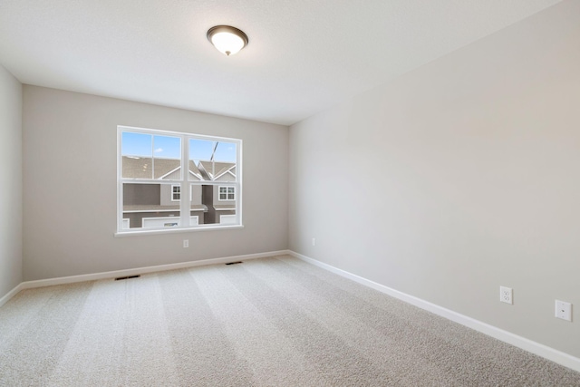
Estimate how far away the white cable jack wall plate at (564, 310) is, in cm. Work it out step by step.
Opposite edges: (563, 301), (563, 319)
Actual span ≈ 13.0 cm
Span in the image = 319 - 301 = 18 px
Focal length ≈ 260 px
Depth = focal length · actual span / span in the image = 260 · 13.0 / 18 = 187.8 cm
